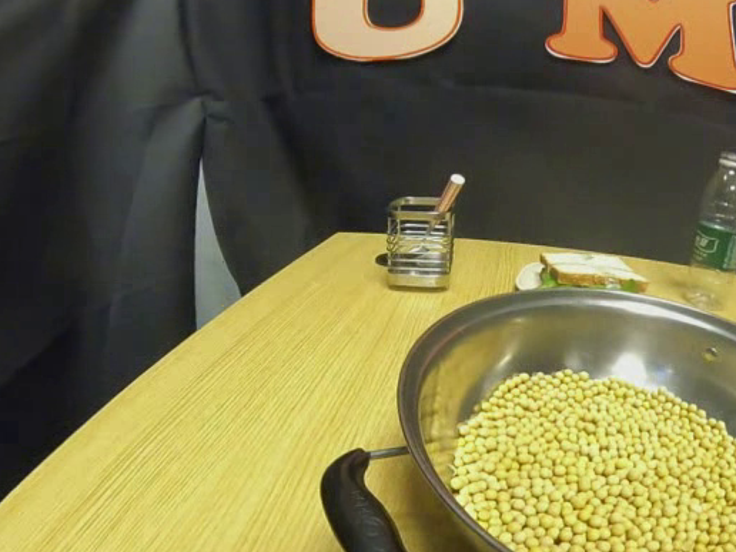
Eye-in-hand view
From the viewpoint of this photo, the wooden table at (177, 494) is 8.5 inches away.
The estimated depth of the point at (422, 190) from the camera is 32.6 inches.
For the point at (454, 110) versus the sandwich at (584, 268), closer to the camera is the sandwich at (584, 268).
The estimated depth of the point at (72, 414) from the camera is 23.6 inches.
The camera sees the point at (535, 537) at a depth of 6.6 inches.
For the point at (499, 412) versus the point at (268, 63), the deeper object is the point at (268, 63).
The estimated depth of the point at (347, 190) from the camera is 34.7 inches.
